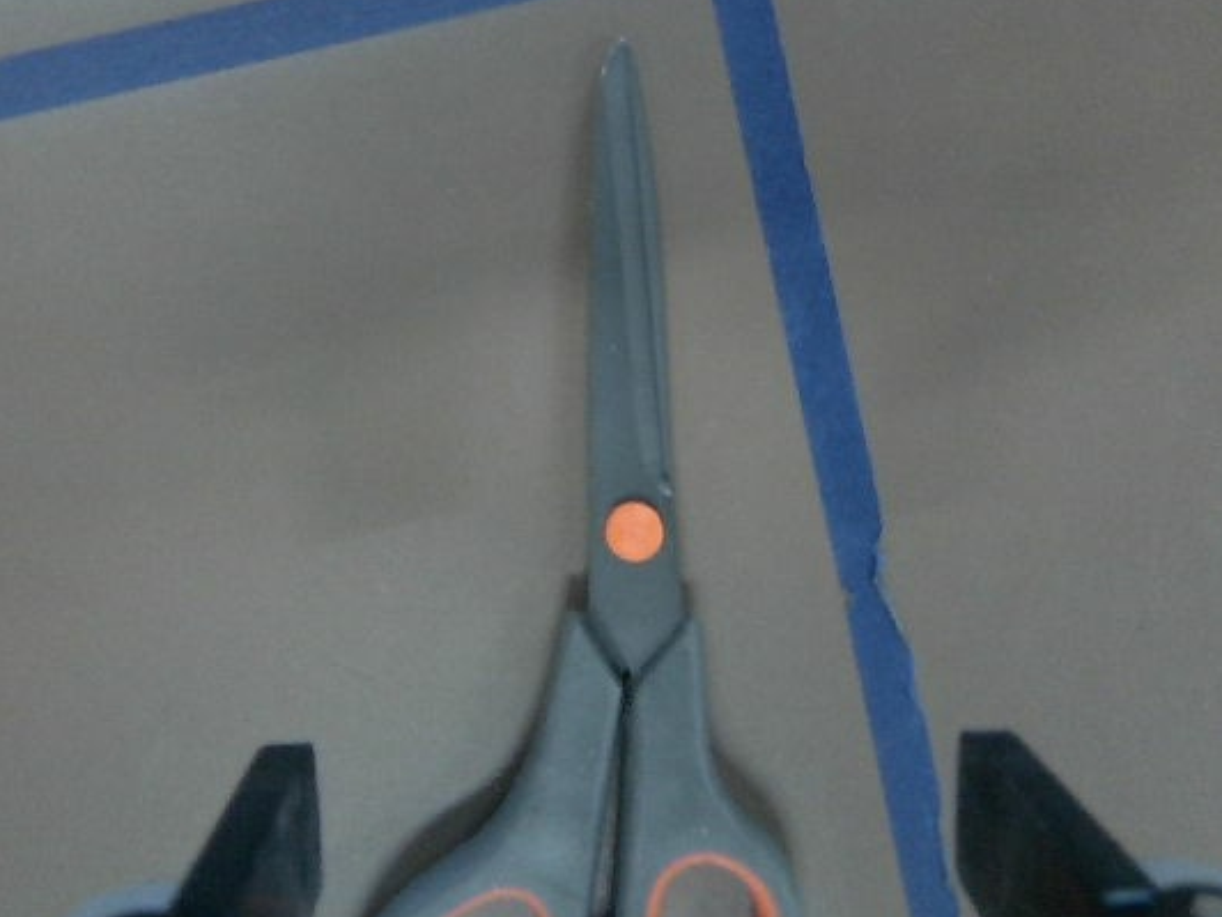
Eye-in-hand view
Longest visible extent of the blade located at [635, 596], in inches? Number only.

4.1

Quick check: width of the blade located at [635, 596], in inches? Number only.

0.5

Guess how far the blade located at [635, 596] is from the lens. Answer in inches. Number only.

7.3

